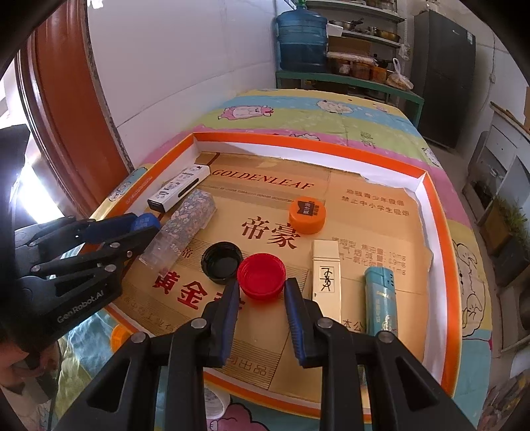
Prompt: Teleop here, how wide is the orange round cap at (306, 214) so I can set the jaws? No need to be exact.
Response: approx. 3 centimetres

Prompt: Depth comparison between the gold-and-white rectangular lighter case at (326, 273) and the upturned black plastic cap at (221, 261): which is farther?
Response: the upturned black plastic cap

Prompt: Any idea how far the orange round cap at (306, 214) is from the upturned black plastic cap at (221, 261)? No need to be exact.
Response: approx. 7 centimetres

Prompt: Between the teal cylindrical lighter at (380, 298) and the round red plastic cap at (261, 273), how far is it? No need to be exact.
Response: approx. 8 centimetres

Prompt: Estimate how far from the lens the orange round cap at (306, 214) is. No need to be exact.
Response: approx. 16 centimetres

